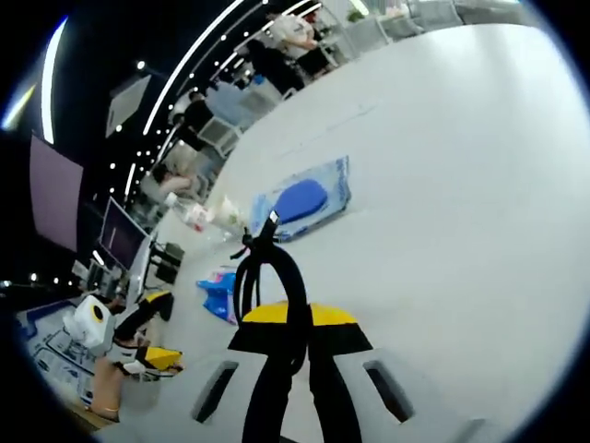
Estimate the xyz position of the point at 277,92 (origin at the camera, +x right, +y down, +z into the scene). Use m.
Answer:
(-0.289, -1.667, 2.211)

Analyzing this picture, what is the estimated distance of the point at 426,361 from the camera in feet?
0.350

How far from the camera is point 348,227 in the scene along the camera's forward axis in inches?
9.73

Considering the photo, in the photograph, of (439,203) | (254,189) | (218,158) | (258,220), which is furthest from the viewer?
(218,158)

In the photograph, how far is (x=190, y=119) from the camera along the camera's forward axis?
8.089 ft

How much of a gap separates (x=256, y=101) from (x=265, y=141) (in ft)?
7.663

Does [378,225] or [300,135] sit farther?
[300,135]

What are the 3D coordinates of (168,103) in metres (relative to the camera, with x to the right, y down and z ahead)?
(-3.300, -2.890, 3.496)

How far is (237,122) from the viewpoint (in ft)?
8.016

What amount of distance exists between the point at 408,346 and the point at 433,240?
10.7 centimetres

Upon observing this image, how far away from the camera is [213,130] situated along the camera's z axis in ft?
7.085

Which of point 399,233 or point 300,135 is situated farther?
point 300,135

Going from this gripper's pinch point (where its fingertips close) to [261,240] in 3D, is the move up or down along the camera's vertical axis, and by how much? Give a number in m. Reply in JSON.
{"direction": "up", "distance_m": 0.040}

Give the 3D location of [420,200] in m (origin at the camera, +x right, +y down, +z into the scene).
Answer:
(0.141, -0.020, 0.195)

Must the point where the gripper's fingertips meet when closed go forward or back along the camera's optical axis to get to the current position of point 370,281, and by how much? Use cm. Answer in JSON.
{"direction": "forward", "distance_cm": 6.2}

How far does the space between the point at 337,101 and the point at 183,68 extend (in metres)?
4.958

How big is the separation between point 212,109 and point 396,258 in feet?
9.536

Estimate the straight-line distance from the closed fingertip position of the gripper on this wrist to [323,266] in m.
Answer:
0.114

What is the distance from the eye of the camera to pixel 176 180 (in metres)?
2.154

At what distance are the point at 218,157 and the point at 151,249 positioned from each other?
2.522 m

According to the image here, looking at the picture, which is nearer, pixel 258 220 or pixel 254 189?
pixel 258 220

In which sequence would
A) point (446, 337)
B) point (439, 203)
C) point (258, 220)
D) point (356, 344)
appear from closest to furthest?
point (356, 344) < point (446, 337) < point (439, 203) < point (258, 220)

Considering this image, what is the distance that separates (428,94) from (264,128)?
718mm

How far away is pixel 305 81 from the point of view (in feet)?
7.163

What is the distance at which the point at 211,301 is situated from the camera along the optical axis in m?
0.335

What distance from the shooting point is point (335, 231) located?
258 mm

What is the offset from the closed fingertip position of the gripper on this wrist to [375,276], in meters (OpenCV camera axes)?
(0.070, 0.006, 0.061)
